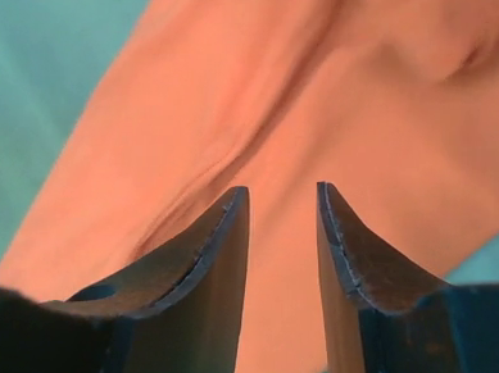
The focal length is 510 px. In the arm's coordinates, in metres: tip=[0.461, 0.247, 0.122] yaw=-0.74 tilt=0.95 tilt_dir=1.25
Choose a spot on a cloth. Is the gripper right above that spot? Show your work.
Cloth: at (414, 13)
Going straight down, the gripper lands at: (390, 163)
Gap right in the picture: about 0.013 m
Gap up in the picture: about 0.066 m
Picture right, in the arm's axes = (cos(yaw), sin(yaw)) = (cos(-0.74), sin(-0.74)) = (0.738, -0.674)
Picture up, in the arm's axes = (-sin(yaw), cos(yaw)) = (0.674, 0.738)
Move = gap right * picture right + gap up * picture up = 0.013 * (0.738, -0.674) + 0.066 * (0.674, 0.738) = (0.054, 0.040) m
New position = tip + move = (0.461, 0.247) + (0.054, 0.040) = (0.515, 0.287) m
Distance to move = sqrt(0.054^2 + 0.040^2) = 0.067 m
Lined up (within 0.02 m)? 0.067 >= 0.02, so no
